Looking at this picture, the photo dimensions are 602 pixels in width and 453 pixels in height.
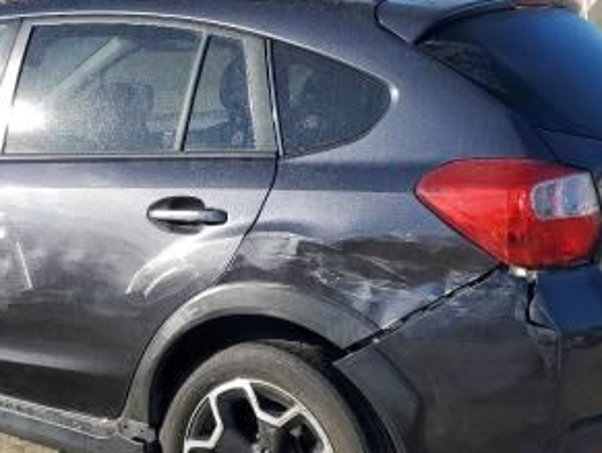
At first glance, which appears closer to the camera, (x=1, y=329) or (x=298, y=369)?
(x=298, y=369)

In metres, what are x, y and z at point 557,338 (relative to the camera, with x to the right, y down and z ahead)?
(0.62, 0.27, 2.66)

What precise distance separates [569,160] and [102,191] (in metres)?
1.38

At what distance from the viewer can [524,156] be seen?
9.05 feet

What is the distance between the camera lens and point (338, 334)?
2.86 metres

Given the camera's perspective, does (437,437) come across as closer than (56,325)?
Yes

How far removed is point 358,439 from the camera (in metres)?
2.85

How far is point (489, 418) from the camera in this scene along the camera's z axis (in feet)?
8.98

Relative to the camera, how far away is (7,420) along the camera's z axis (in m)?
3.62

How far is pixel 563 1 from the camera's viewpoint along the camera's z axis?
369 centimetres

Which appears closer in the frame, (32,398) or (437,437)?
(437,437)

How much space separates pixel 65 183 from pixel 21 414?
824 millimetres

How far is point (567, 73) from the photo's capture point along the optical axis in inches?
125

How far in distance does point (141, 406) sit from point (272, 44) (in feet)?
3.81

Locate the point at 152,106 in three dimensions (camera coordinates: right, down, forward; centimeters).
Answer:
(-47, -38, 337)

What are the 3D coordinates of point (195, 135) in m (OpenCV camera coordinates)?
(-0.32, -0.27, 3.25)

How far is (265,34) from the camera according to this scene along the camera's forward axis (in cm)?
317

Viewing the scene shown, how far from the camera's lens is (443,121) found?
2.86 meters

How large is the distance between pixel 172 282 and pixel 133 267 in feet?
0.51

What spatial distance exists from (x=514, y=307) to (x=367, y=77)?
2.51 ft

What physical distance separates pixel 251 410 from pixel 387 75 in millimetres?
1021
